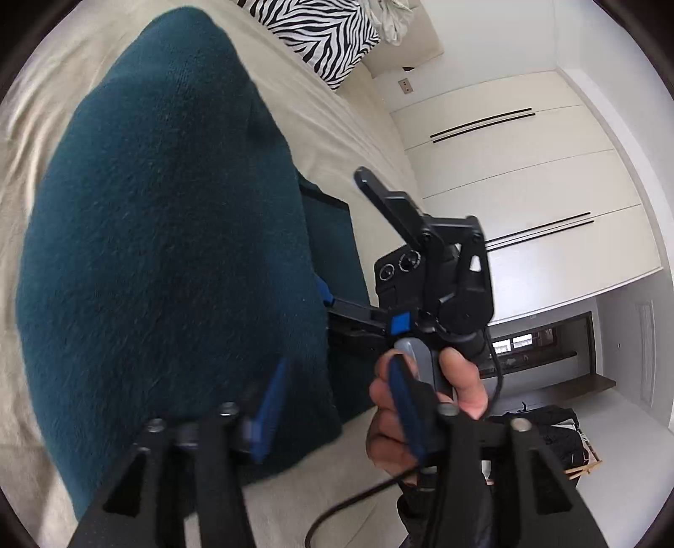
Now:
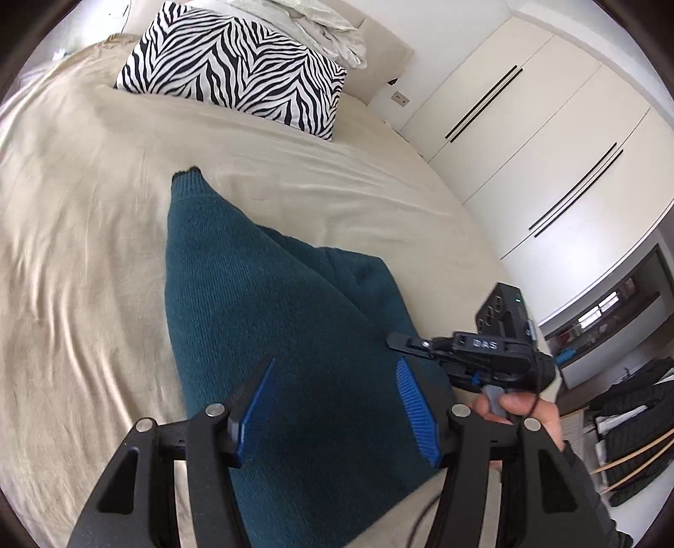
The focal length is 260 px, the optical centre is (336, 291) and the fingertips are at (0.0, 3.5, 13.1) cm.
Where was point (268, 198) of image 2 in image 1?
[276, 112]
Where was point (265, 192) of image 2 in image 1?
[275, 106]
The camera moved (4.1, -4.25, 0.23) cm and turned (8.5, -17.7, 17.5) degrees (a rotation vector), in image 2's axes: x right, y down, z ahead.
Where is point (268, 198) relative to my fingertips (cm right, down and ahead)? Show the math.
Match in image 1: (276, 112)
Lens distortion: too large to triangulate
Depth ≈ 30.1 cm
Right of the camera ≈ -8.5 cm
Down from the camera ≈ -11.6 cm
Offset = (right, down, depth) − fingertips = (-8.5, -11.6, 30.1) − (0.0, 3.5, 13.1) = (-8.5, -15.1, 17.0) cm
Between the fingers? no
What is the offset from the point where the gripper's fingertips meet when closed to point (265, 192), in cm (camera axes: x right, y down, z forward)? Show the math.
Match in image 1: (275, 106)
Lens distortion: too large to triangulate
Depth ≈ 30.4 cm
Right of the camera ≈ -9.1 cm
Down from the camera ≈ -12.7 cm
Offset = (right, down, depth) − fingertips = (-9.1, -12.7, 30.4) − (0.0, 3.5, 13.1) = (-9.1, -16.2, 17.3) cm
Between the fingers? no
